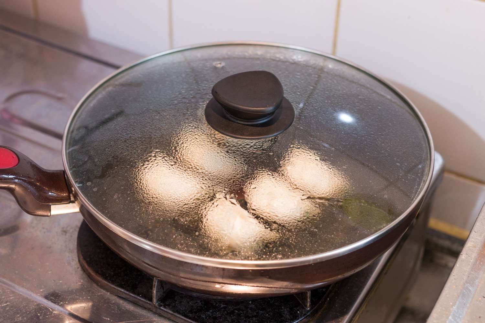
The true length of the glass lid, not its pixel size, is 0.29 m.
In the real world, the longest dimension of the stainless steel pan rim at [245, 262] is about 0.26 m.
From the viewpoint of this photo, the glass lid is 0.60 m away.
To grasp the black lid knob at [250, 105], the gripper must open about 0.07 m.
